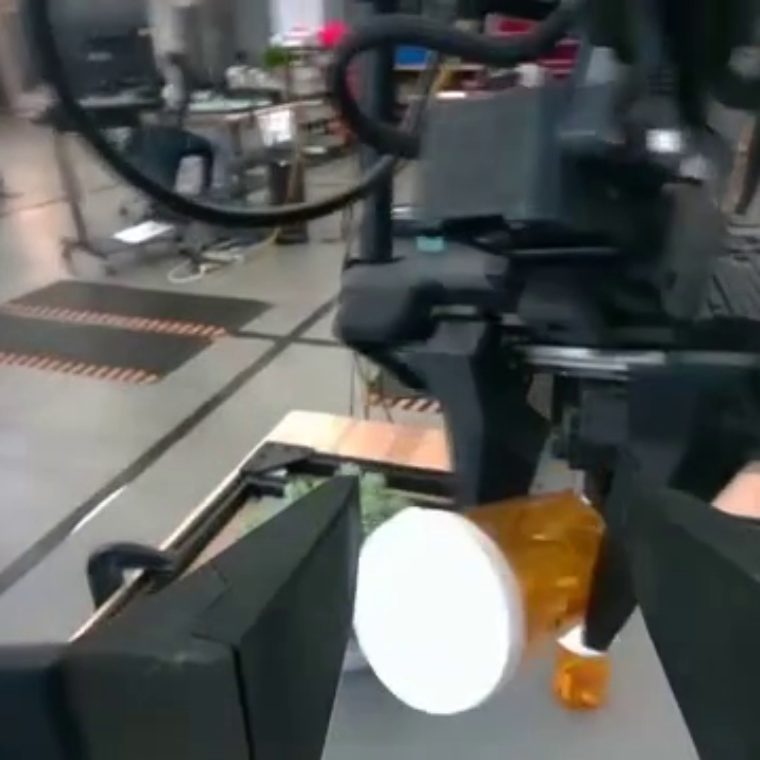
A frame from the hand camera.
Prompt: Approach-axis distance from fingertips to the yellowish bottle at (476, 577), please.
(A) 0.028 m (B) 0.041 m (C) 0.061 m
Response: A

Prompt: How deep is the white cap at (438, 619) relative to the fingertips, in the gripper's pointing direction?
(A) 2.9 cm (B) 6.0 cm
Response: A

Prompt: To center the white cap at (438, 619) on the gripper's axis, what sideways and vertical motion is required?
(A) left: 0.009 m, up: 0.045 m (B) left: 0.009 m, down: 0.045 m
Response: B

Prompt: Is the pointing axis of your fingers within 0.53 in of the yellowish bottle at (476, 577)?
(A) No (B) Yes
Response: A

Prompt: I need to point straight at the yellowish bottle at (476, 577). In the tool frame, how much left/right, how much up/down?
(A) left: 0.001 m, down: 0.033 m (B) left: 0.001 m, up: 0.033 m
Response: A

